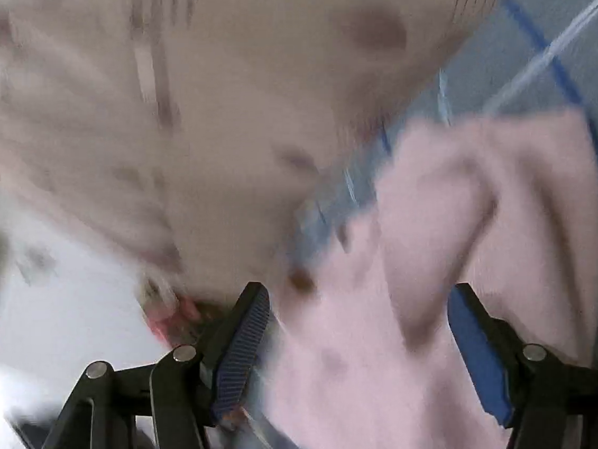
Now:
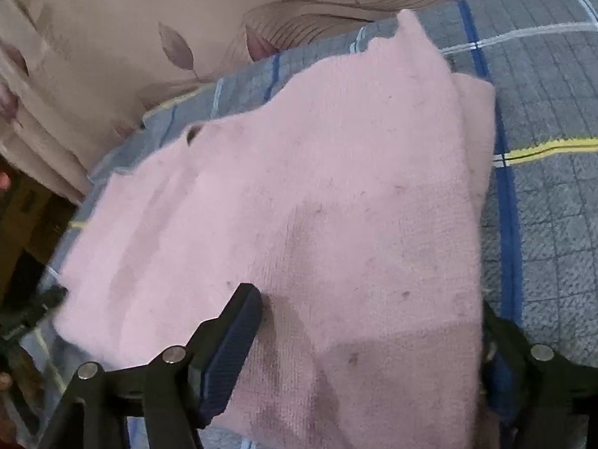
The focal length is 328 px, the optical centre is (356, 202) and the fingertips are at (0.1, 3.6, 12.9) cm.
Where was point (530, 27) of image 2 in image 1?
[589, 5]
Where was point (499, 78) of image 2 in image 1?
[584, 89]
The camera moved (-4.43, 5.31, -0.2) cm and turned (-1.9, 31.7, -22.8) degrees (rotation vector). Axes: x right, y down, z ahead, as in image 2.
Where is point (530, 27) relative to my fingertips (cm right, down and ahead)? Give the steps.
In image 1: (589, 5)
Lens distortion: too large to triangulate
Depth by eye ≈ 19.7 cm
Right of the camera ≈ 13.2 cm
Down from the camera ≈ -13.3 cm
From the fingertips = (right, down, depth) - fingertips = (13.2, -13.3, 19.7) - (0.1, 3.6, 12.9) = (13.1, -16.9, 6.8) cm
If I closed now, would that point be between the fingertips? no
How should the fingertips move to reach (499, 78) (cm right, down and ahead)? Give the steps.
In image 1: (584, 89)
Lens distortion: too large to triangulate
Depth by eye ≈ 18.7 cm
Right of the camera ≈ 9.3 cm
Down from the camera ≈ -8.0 cm
From the fingertips = (right, down, depth) - fingertips = (9.3, -8.0, 18.7) - (0.1, 3.6, 12.9) = (9.2, -11.6, 5.8) cm
If I closed now, would that point be between the fingertips? no
